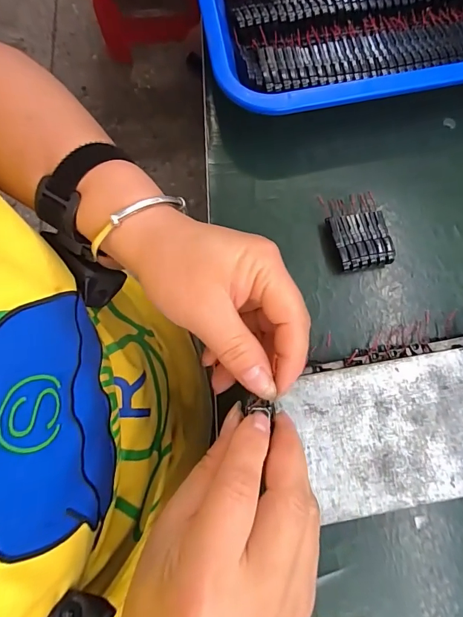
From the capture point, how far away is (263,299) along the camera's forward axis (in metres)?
0.198

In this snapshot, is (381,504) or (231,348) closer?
(231,348)

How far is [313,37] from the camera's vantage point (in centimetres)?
27.0

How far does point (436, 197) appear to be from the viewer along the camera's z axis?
0.272m

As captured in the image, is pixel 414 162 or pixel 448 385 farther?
pixel 414 162

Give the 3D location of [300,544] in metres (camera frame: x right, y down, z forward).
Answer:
(0.032, 0.096, 0.183)

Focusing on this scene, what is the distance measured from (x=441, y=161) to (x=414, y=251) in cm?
7.9

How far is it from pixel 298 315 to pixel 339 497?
0.365ft

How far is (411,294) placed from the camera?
268 mm

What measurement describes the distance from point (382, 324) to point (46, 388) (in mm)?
209

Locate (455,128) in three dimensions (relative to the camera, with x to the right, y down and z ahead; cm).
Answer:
(18.0, -14.6, 27.6)

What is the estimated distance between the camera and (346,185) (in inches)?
10.75

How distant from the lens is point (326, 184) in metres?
0.274

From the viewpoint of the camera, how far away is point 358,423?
0.779ft

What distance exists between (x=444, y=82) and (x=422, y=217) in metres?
0.093

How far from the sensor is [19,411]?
222mm

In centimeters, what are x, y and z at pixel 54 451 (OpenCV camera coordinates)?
(-9.0, 7.0, 23.4)

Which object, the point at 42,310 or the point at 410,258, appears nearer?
the point at 42,310

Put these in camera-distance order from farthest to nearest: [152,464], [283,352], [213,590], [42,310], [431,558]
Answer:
[152,464] > [431,558] > [42,310] > [283,352] > [213,590]

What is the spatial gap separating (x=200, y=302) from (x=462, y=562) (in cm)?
22.5

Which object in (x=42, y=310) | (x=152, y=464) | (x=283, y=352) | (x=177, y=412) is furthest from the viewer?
(x=177, y=412)

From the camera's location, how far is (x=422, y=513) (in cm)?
25.5

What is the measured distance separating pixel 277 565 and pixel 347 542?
0.356 feet
